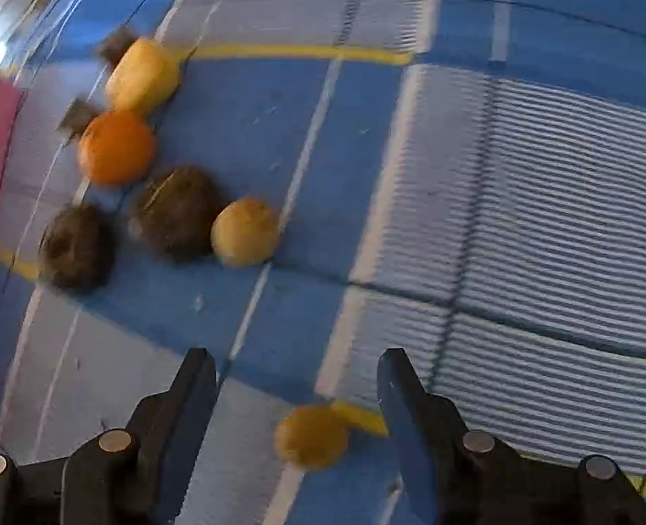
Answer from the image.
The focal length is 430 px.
range the point at (568, 278) to the small yellow fruit at pixel (311, 435): 4 in
the small yellow fruit at pixel (311, 435) camera distance: 5 in
measured depth of the point at (149, 52): 8 in
